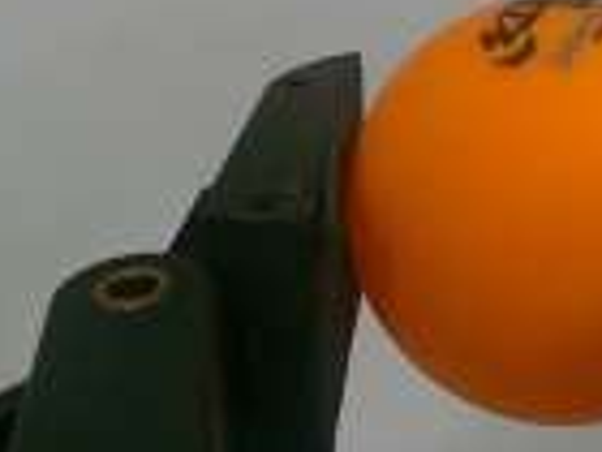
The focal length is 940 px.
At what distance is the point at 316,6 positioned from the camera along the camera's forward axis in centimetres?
26.9

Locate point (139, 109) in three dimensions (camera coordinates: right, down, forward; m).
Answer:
(-0.042, -0.032, 0.259)

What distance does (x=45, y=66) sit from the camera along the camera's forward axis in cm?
26.3

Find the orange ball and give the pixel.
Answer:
(565, 208)

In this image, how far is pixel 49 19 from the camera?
267 millimetres

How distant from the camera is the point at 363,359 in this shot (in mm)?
238

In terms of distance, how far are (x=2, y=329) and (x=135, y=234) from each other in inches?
1.47

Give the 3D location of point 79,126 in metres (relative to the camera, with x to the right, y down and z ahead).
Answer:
(-0.057, -0.027, 0.257)

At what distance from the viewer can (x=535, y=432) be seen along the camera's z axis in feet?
0.763

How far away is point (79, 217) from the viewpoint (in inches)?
9.84

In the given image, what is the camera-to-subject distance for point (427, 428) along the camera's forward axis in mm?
233

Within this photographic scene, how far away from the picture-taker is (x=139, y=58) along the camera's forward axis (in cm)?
26.4
